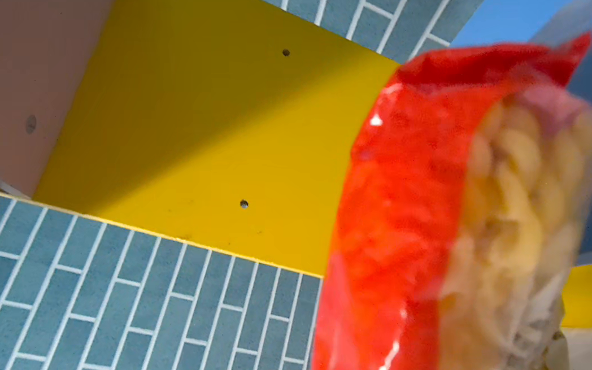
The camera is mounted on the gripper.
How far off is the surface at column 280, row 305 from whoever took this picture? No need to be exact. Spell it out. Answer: sixty-nine centimetres
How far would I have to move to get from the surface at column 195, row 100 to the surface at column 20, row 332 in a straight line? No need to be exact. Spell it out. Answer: fifty centimetres
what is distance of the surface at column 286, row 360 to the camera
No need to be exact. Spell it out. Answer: sixty-five centimetres
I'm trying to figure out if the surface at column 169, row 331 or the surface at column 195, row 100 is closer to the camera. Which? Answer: the surface at column 195, row 100
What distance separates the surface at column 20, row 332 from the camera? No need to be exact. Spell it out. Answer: sixty-two centimetres
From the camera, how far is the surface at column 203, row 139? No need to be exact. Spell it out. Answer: thirty-one centimetres
